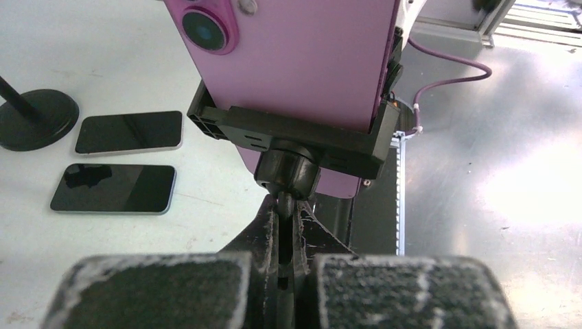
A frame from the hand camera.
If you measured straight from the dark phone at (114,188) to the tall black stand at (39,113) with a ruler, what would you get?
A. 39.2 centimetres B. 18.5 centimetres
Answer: B
